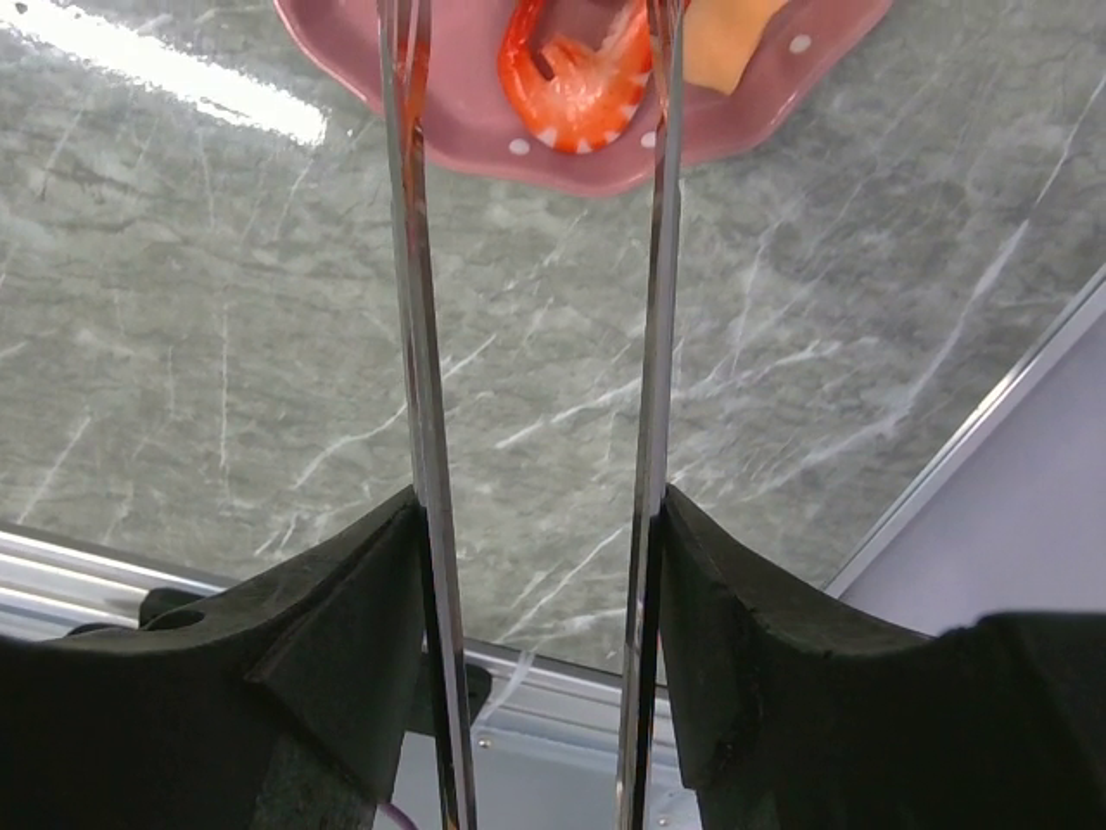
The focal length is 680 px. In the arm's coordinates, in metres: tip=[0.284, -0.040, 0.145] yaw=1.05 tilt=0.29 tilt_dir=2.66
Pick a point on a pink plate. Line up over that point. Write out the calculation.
Pink plate: pixel (477, 137)
Going straight down, the gripper lands at: (559, 264)
Error right in the picture ≈ -0.026 m
Error up in the picture ≈ 0.050 m
Picture right, in the arm's axes = (cos(yaw), sin(yaw)) = (cos(1.05), sin(1.05)) = (0.498, 0.867)
Picture up, in the arm's axes = (-sin(yaw), cos(yaw)) = (-0.867, 0.498)
Move = error right × picture right + error up × picture up = -0.026 × (0.498, 0.867) + 0.050 × (-0.867, 0.498) = (-0.056, 0.002) m
Goal = tip + move = (0.284, -0.040) + (-0.056, 0.002) = (0.228, -0.038) m
Distance to move = √((-0.056)² + 0.002²) = 0.056 m
Already lined up (within 0.02 m)? 0.056 ≥ 0.02, so no
